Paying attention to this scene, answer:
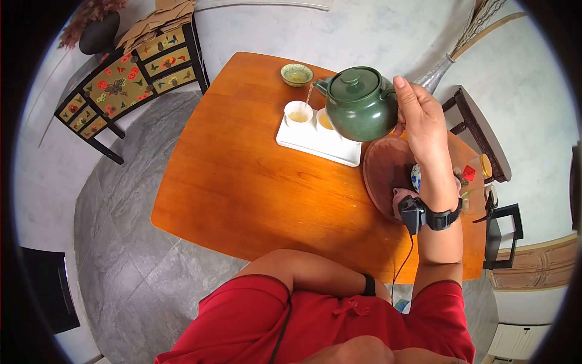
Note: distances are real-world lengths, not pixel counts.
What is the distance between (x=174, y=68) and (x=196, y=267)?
1.103 meters

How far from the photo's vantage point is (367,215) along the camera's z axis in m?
0.424

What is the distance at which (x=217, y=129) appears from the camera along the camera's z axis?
39.7 centimetres

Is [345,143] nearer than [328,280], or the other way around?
[328,280]

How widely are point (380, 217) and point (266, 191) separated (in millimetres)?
282

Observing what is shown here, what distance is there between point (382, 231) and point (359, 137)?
27.2cm

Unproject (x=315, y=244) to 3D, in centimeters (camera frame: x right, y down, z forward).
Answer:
(3.4, 11.9, 38.4)

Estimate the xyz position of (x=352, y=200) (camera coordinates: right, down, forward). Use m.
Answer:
(0.122, 0.028, 0.425)

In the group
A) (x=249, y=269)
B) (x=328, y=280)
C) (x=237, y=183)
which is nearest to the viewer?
(x=249, y=269)

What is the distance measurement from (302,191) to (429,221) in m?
0.265

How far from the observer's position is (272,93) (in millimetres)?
460

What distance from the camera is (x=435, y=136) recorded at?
0.538 ft

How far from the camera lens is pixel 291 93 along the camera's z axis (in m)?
0.475

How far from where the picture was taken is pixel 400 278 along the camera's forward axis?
391 millimetres

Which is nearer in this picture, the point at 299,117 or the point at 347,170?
the point at 299,117

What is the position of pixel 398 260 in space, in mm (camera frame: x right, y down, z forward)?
(256, 189, 410)

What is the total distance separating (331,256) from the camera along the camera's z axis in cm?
38.2

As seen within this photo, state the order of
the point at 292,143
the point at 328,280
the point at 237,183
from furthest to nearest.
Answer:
1. the point at 292,143
2. the point at 237,183
3. the point at 328,280

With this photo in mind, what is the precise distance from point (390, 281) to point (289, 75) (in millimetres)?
628

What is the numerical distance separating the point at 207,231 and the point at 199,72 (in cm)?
84.3

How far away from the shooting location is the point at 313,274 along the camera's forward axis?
290 millimetres

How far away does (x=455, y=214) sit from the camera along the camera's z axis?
8.08 inches
